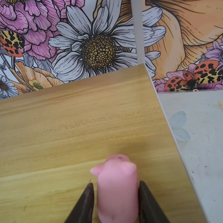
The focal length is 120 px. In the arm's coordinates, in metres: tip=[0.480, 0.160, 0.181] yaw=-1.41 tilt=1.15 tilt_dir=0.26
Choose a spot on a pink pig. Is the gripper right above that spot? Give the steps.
Pink pig: pixel (116, 195)
Where the gripper would land: (115, 189)
Gap right in the image ≈ 0.004 m
Gap up in the image ≈ -0.006 m
Image right, in the arm's axes = (cos(yaw), sin(yaw)) = (cos(-1.41), sin(-1.41)) = (0.160, -0.987)
Image up, in the arm's axes = (-sin(yaw), cos(yaw)) = (0.987, 0.160)
Move = gap right * image right + gap up * image up = 0.004 * (0.160, -0.987) + (-0.006) * (0.987, 0.160) = (-0.005, -0.005) m
Goal = tip + move = (0.480, 0.160) + (-0.005, -0.005) = (0.475, 0.155) m
Distance to move = sqrt((-0.005)^2 + (-0.005)^2) = 0.007 m
Lined up (within 0.02 m)? 0.007 < 0.02, so yes
